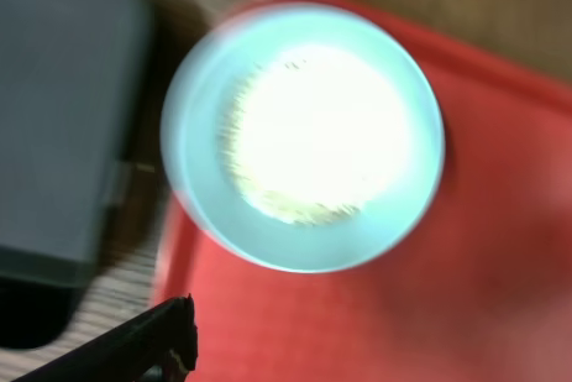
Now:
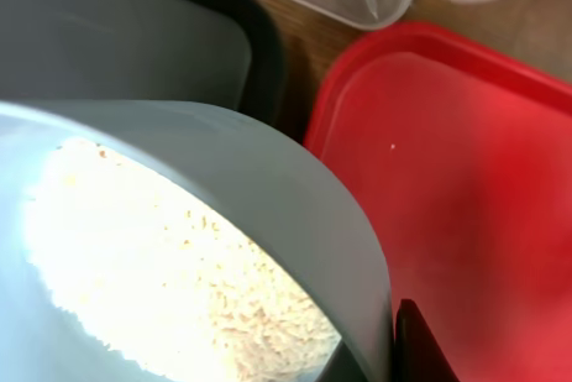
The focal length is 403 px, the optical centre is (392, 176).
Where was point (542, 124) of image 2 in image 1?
[474, 103]
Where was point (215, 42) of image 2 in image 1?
[117, 9]
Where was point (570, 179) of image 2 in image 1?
[519, 168]
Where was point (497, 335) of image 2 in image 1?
[449, 345]
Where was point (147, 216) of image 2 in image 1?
out of view
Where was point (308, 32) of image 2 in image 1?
[205, 2]
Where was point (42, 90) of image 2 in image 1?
out of view
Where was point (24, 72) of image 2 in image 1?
out of view
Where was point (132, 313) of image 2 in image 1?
out of view
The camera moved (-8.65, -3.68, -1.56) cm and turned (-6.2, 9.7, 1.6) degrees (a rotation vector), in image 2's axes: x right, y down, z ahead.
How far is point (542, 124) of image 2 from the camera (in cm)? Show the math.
Match in image 1: (474, 103)
Lens distortion: small
With the camera's turn undone = (474, 103) rotated by (6.2, -9.7, -1.6) degrees = (403, 57)
Disparity in x = 403 − 542 = -139 px
Pixels from centre = 403 − 392 = 11 px
Depth = (focal length × move right − pixels from centre × move ahead) / disparity = (403 × (-8.65) − 11 × (-1.56)) / (-139) = (-3485.95 − (-17.16)) / (-139) = -3468.79 / (-139) = 25.0 cm
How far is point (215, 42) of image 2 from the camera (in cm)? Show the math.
Match in image 1: (117, 9)
Lens distortion: small
With the camera's turn undone = (117, 9) rotated by (6.2, -9.7, -1.6) degrees = (-25, -65)
Disparity in x = -25 − 215 = -240 px
Pixels from centre = -25 − 392 = -417 px
Depth = (focal length × move right − pixels from centre × move ahead) / disparity = (403 × (-8.65) − (-417) × (-1.56)) / (-240) = (-3485.95 − 650.52) / (-240) = -4136.47 / (-240) = 17.2 cm
